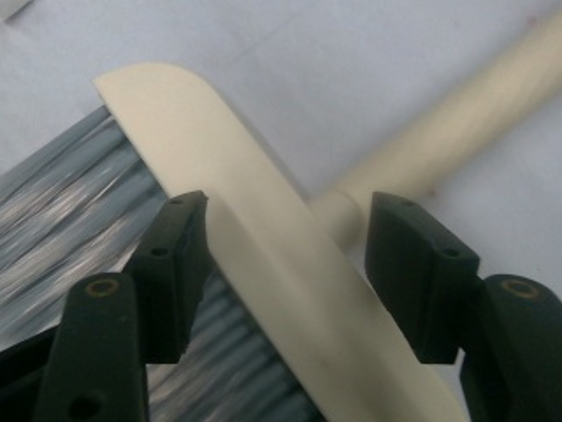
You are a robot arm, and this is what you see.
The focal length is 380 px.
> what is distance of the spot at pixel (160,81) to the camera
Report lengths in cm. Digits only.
12.3
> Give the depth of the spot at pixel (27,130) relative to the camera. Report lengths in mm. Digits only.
132
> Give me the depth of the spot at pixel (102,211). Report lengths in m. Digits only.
0.116
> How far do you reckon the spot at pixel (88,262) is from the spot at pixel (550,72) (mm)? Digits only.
165
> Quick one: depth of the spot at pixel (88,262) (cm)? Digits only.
11.0
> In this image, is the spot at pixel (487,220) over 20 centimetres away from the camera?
No
